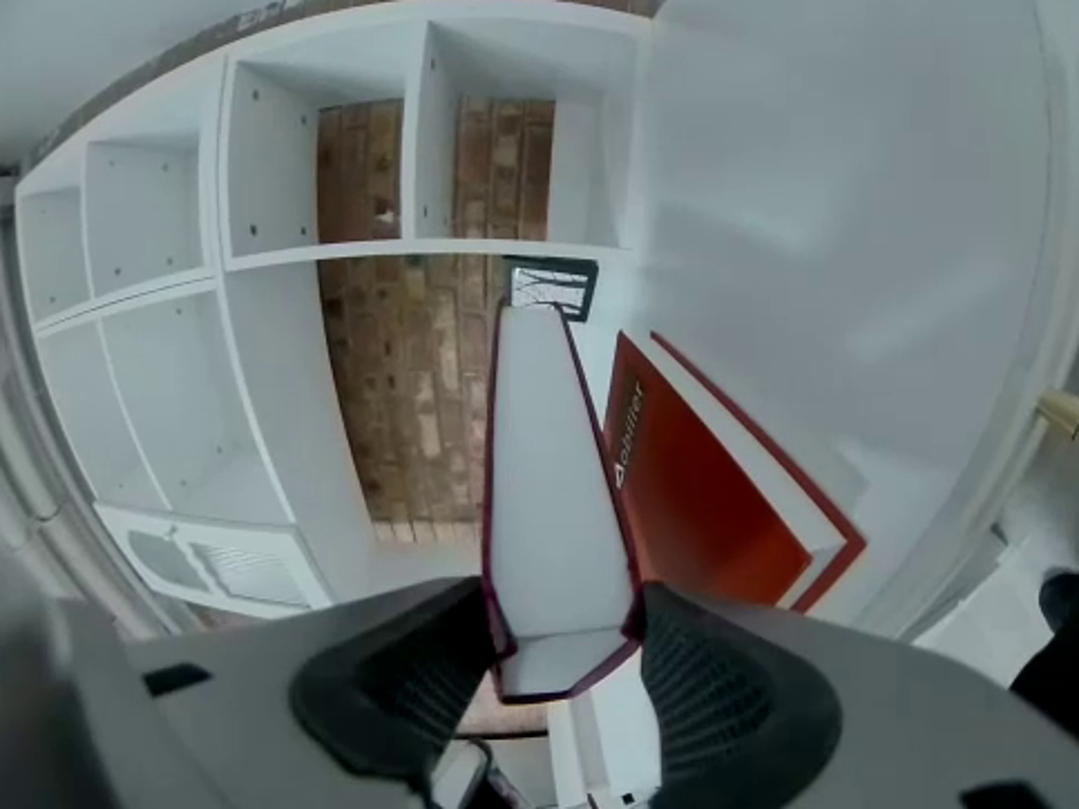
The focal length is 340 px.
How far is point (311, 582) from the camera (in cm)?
51.4
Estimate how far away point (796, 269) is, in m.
0.138
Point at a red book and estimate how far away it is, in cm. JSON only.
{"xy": [720, 486], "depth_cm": 15.2}
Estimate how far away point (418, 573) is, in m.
0.737
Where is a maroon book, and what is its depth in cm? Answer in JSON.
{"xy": [557, 452], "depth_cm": 11.8}
